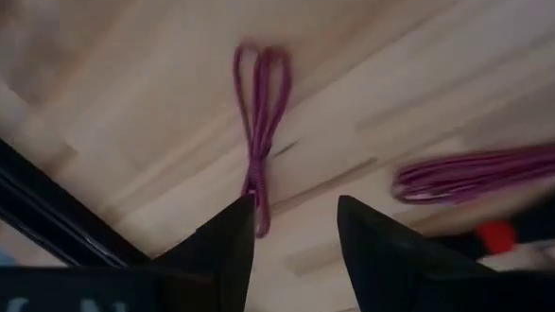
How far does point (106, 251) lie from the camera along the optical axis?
0.982ft

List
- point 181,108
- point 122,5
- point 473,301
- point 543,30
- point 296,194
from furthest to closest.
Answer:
point 296,194 > point 181,108 > point 122,5 > point 543,30 > point 473,301

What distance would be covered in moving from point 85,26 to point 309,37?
14.5 centimetres

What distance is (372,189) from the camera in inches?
8.84

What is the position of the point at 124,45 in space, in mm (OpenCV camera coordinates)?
(-100, -72, 198)

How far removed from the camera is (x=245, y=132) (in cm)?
21.2

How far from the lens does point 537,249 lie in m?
0.23

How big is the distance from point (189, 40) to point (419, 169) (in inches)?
6.65

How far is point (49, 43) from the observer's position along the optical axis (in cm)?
20.7

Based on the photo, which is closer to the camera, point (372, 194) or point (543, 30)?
point (543, 30)

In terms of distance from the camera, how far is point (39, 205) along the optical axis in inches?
11.16

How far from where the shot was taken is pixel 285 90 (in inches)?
7.58

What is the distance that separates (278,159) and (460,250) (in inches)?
5.70

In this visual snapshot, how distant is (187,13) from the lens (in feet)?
0.59

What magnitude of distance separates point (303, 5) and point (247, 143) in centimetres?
9.4

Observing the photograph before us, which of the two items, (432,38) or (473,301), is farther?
(432,38)

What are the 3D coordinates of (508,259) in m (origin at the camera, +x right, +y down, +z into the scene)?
(0.178, 0.080, 0.235)

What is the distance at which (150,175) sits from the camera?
0.846 feet

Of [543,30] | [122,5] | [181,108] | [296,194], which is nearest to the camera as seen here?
[543,30]

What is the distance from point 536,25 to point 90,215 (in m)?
0.37

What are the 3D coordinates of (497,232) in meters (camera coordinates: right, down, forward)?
(0.148, 0.051, 0.206)

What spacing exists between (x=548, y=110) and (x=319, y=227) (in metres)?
0.17

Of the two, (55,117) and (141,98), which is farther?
(55,117)
